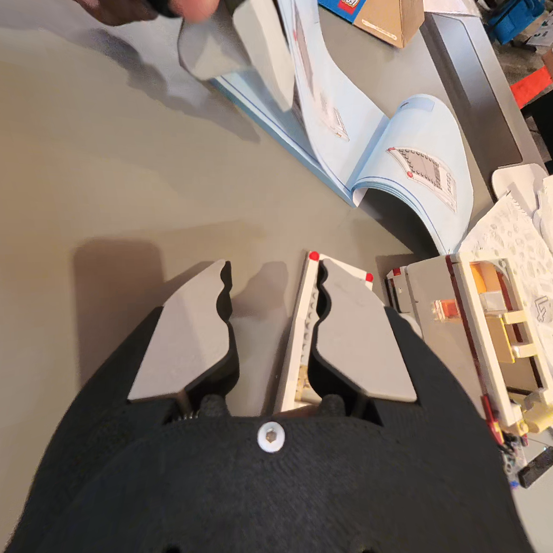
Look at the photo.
(1) Tell me the distance between the camera and the booklet at [344, 134]. Tell me briefly.
Solution: Roughly 9 inches from the viewpoint.
(2) Give an estimate of the distance between the surface at [366, 345] and the cardboard box at [383, 21]. Tell me briefly.
Solution: About 17 inches, straight-line.
(3) Give me the difference in range between the cardboard box at [383, 21] and the surface at [388, 226], the first being farther. Tell me briefly.
Solution: 2 inches more distance.
